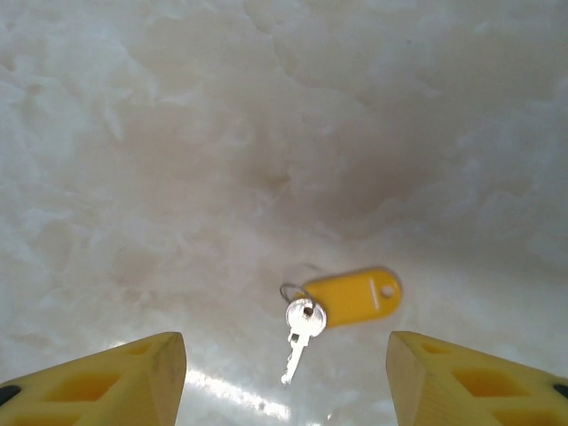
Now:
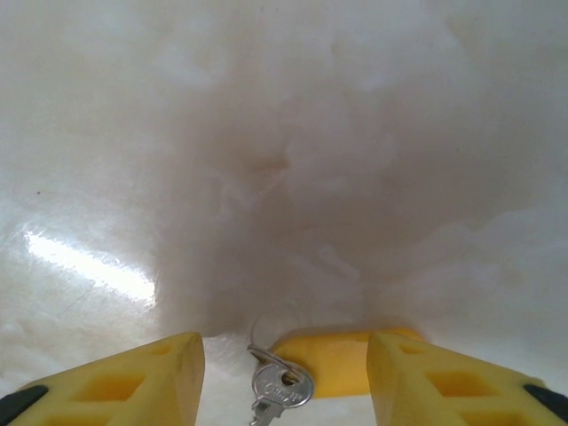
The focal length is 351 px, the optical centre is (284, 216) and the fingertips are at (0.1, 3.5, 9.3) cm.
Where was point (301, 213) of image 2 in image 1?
[301, 204]
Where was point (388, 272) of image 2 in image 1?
[359, 233]
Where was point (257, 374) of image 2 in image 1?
[288, 310]
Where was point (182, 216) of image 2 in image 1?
[237, 216]
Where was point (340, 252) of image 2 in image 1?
[327, 224]
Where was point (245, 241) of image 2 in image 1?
[272, 225]
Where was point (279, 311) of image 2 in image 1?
[295, 266]
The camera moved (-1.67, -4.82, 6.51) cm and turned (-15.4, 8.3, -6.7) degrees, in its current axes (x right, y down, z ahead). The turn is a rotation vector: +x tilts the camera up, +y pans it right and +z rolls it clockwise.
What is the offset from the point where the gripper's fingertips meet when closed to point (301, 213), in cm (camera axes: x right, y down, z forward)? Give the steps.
Match in image 1: (301, 204)
Lens distortion: small
With the camera's turn undone = (301, 204) rotated by (15.4, -8.3, 6.7) degrees = (257, 105)
Parallax in y = 105 - 213 = -108 px
Pixels from centre = 105 - 216 = -111 px
Depth = (focal length · move down - pixels from centre · move ahead) / parallax = (351 · (-4.82) - (-111) · 6.51) / (-108) = (-1691.82 - (-722.61)) / (-108) = -969.21 / (-108) = 9.0 cm
Right of the camera = (x - centre x) · depth / focal length = (301 - 284) · 9.0 / 351 = 0.4 cm
Down from the camera = (y - centre y) · depth / focal length = (213 - 216) · 9.0 / 351 = -0.1 cm
Offset = (right, down, depth) - fingertips = (0.4, -0.1, 9.0) - (0.1, 3.5, 9.3) = (0.3, -3.6, -0.3) cm
Between the fingers? no
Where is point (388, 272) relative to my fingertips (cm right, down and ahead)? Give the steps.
Match in image 1: (359, 233)
Lens distortion: small
With the camera's turn undone = (359, 233) rotated by (15.4, -8.3, 6.7) degrees = (311, 144)
Parallax in y = 144 - 272 = -128 px
Pixels from centre = 144 - 216 = -72 px
Depth = (focal length · move down - pixels from centre · move ahead) / parallax = (351 · (-4.82) - (-72) · 6.51) / (-128) = (-1691.82 - (-468.72)) / (-128) = -1223.1 / (-128) = 9.6 cm
Right of the camera = (x - centre x) · depth / focal length = (388 - 284) · 9.6 / 351 = 2.8 cm
Down from the camera = (y - centre y) · depth / focal length = (272 - 216) · 9.6 / 351 = 1.5 cm
Offset = (right, down, depth) - fingertips = (2.8, 1.5, 9.6) - (0.1, 3.5, 9.3) = (2.7, -2.0, 0.3) cm
Between the fingers? maybe
